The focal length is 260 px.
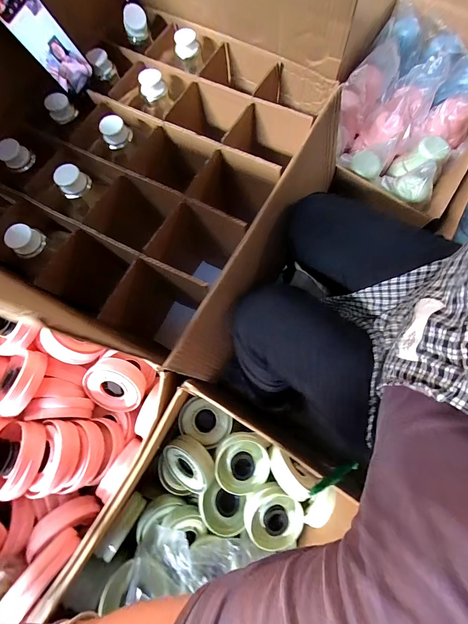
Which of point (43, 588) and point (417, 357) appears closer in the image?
point (417, 357)

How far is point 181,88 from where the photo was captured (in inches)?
21.09

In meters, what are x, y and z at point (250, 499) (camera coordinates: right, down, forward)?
(0.038, 0.449, 0.636)

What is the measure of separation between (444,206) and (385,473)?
725mm

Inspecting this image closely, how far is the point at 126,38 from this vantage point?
0.515 meters

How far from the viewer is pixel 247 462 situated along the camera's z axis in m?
0.646

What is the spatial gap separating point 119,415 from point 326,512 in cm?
55.1

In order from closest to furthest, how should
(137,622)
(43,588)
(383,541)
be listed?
(383,541), (137,622), (43,588)

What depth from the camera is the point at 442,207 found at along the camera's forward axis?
25.71 inches

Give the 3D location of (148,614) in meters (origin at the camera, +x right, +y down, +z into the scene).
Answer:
(-0.091, 0.318, 0.280)

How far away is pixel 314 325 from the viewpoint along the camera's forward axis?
46.3 centimetres

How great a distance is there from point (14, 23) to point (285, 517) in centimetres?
104.3

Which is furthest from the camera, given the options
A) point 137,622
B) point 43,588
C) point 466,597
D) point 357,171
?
point 357,171

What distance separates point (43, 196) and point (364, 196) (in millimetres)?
688

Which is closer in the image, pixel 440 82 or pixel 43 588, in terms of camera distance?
pixel 43 588

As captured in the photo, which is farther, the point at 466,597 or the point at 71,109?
the point at 71,109

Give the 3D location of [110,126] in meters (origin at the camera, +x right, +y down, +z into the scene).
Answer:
(-0.214, -0.320, 0.438)

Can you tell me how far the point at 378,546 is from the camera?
15.9 centimetres

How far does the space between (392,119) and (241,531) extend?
47.01 inches

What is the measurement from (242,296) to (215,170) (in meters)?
0.240

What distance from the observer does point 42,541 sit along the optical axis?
51.1 cm

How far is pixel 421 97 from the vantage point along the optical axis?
787 mm

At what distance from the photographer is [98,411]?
2.057ft
